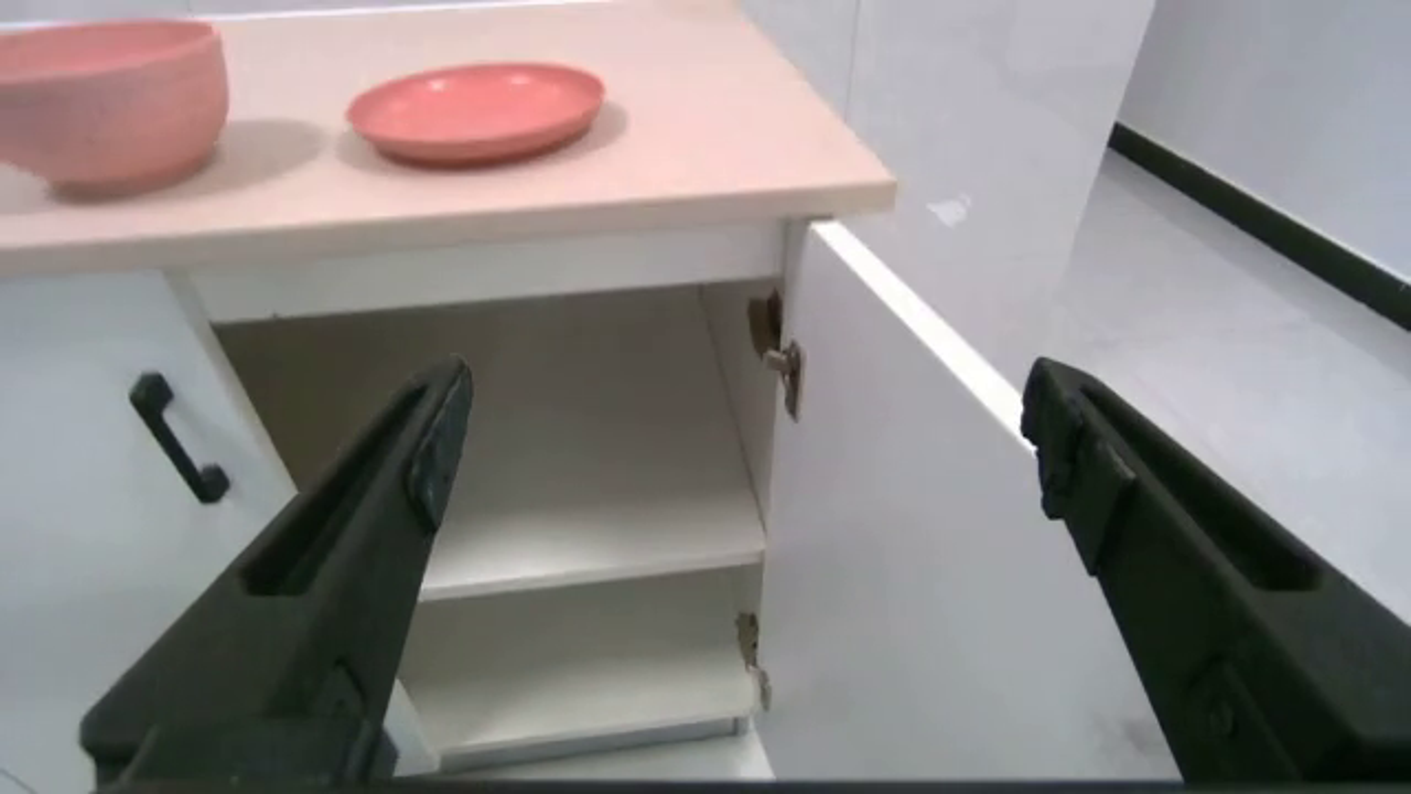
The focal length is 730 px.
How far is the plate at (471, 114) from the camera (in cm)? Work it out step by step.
True size ~ 16.1 cm
Endpoints: (349, 122), (600, 106)
Size in pixels = sqrt((600 - 349)**2 + (122 - 106)**2) = 252 px
Distance from the camera = focal length * true size / size in pixels = 730 * 16.1 / 252 = 46.6 cm
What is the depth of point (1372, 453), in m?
1.220
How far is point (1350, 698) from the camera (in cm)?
6.2
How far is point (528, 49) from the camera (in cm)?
65.8
